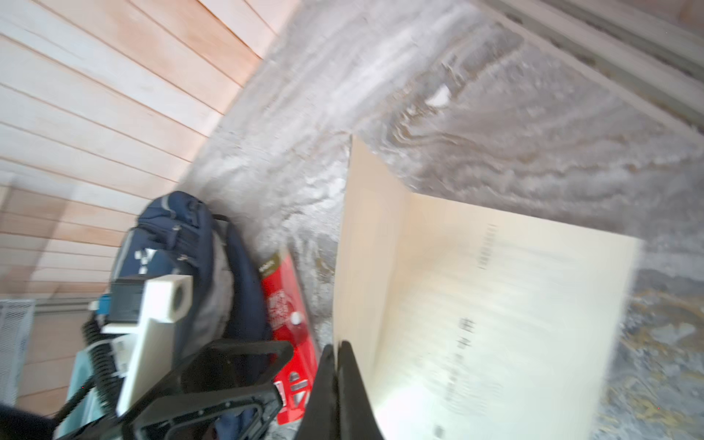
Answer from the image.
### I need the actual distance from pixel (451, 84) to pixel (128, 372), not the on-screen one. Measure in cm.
33.2 cm

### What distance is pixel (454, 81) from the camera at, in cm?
22.4 cm

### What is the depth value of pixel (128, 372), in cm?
16.8 cm

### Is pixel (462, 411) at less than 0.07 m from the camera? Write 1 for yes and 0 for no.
0

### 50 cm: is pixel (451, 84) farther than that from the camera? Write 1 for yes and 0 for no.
0

